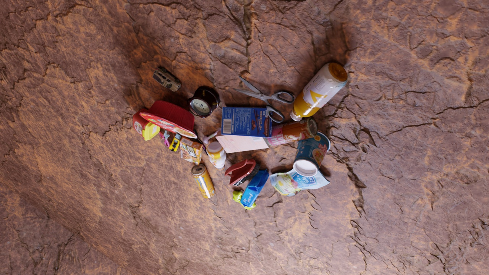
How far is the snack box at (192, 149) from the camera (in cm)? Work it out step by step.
Opposite edges: (179, 146), (201, 155)
True size ≈ 8.6 cm
Size in the image = sqrt((201 - 179)^2 + (155 - 146)^2) = 24 px
Focal length ≈ 350 px
Distance = focal length * true size / size in the image = 350 * 8.6 / 24 = 125.4 cm
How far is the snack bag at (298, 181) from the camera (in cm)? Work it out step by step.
Opposite edges: (273, 187), (322, 174)
True size ≈ 16.7 cm
Size in the image = sqrt((322 - 273)^2 + (187 - 174)^2) = 51 px
Distance = focal length * true size / size in the image = 350 * 16.7 / 51 = 114.6 cm
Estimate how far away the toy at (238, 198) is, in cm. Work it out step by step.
Opposite edges: (233, 191), (253, 208)
True size ≈ 10.4 cm
Size in the image = sqrt((253 - 233)^2 + (208 - 191)^2) = 26 px
Distance = focal length * true size / size in the image = 350 * 10.4 / 26 = 140.0 cm
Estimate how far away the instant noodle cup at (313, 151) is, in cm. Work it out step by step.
Opposite edges: (321, 132), (298, 173)
True size ≈ 13.5 cm
Size in the image = sqrt((321 - 298)^2 + (173 - 132)^2) = 47 px
Distance = focal length * true size / size in the image = 350 * 13.5 / 47 = 100.5 cm
